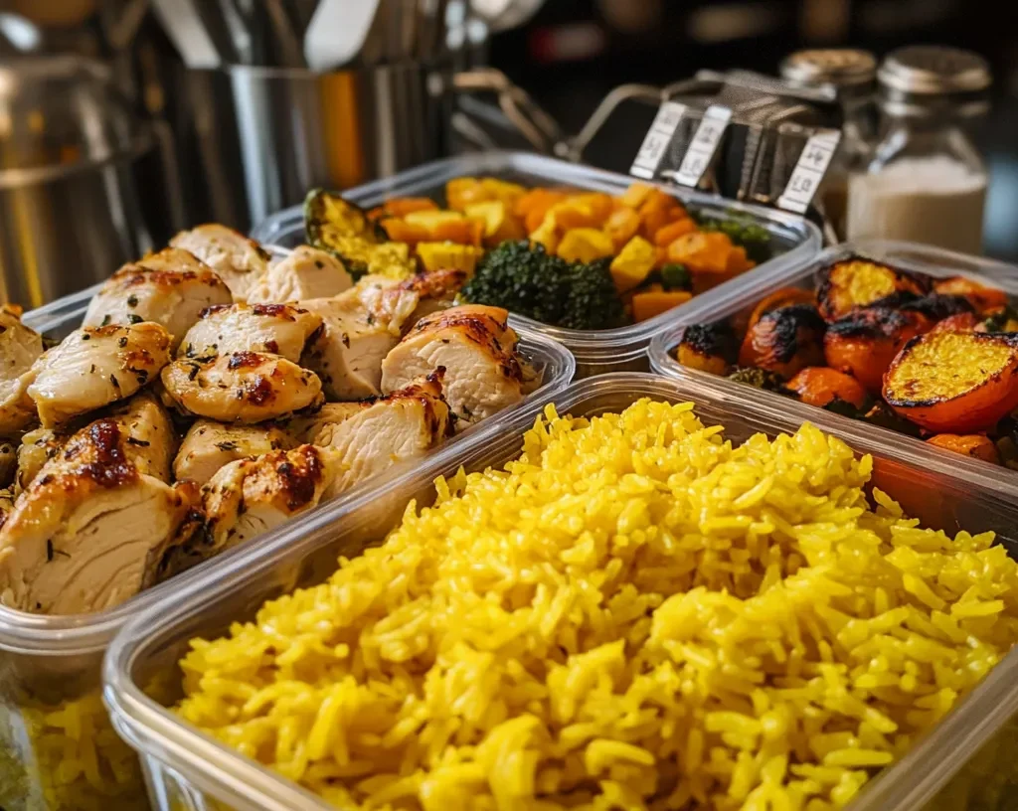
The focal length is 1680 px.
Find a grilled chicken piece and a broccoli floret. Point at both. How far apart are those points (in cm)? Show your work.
Grilled chicken piece: at (251, 502), depth ≈ 40.7 cm
Broccoli floret: at (546, 288), depth ≈ 51.9 cm
Offset in the image plane ≈ 9.5 cm
Depth offset = 51.9 − 40.7 = 11.2 cm
Total distance = √(offset in the image plane² + depth offset²) = √(9.5² + 11.2²) = 14.7 cm
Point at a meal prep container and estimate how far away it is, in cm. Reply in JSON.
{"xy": [578, 176], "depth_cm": 62.5}
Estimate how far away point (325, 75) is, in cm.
63.8
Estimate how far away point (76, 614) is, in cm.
39.1
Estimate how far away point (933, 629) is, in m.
0.375
